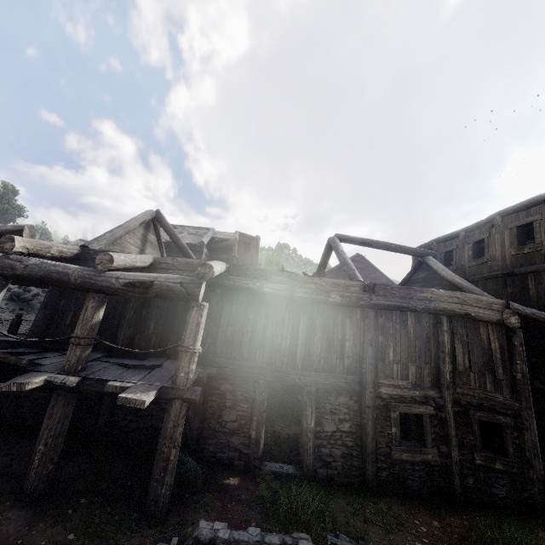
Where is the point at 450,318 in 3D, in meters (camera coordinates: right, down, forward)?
(5.69, 1.45, 8.70)

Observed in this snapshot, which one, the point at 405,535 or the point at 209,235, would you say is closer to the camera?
the point at 405,535

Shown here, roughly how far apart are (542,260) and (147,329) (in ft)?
47.8

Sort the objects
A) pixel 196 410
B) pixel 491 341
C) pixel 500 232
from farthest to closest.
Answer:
1. pixel 500 232
2. pixel 491 341
3. pixel 196 410

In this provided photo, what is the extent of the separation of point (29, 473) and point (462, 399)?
10.8 m

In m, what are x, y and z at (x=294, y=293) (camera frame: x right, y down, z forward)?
(0.67, 0.65, 8.45)

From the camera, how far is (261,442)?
759cm

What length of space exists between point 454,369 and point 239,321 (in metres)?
6.74

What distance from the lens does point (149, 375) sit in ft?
20.0

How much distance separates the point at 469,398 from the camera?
8.18 meters

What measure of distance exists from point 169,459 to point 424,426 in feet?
22.9

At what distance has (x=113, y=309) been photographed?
8.08 metres

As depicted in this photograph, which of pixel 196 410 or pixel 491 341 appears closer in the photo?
pixel 196 410

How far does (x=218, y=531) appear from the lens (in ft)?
13.5

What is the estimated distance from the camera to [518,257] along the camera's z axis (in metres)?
11.6

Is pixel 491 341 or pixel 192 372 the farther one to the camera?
pixel 491 341

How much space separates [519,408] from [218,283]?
9808 millimetres

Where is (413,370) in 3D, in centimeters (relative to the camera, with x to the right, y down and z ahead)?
(428, 299, 828)

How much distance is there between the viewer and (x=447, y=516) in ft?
22.2

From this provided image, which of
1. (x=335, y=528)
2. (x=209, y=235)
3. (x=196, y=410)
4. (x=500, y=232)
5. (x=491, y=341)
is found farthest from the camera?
(x=209, y=235)

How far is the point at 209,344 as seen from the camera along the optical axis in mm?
7938

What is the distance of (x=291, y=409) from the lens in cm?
1224

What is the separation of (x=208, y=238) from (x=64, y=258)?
1563 cm
